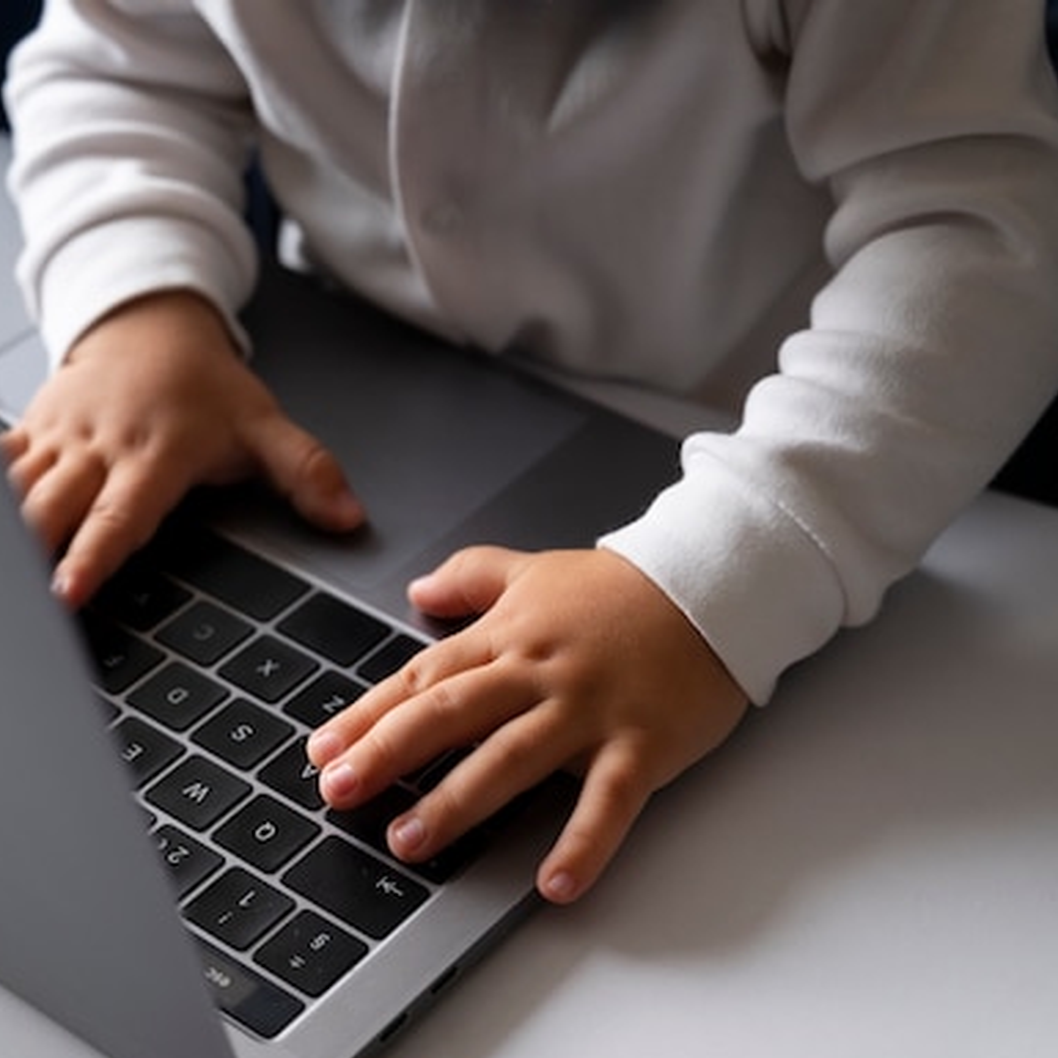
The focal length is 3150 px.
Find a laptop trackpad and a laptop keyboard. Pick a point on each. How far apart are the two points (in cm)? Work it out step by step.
Laptop trackpad: pixel (394, 427), depth ≈ 80.3 cm
Laptop keyboard: pixel (248, 768), depth ≈ 69.7 cm
Offset in the image plane ≈ 8.5 cm
Depth offset = 80.3 - 69.7 = 10.6 cm
Total distance = √(offset in the image plane² + depth offset²) = √(8.5² + 10.6²) = 13.6 cm
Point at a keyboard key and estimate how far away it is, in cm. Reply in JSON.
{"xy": [377, 834], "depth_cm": 68.2}
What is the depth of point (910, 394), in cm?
74.0
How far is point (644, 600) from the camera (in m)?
0.71
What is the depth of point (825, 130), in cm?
77.0
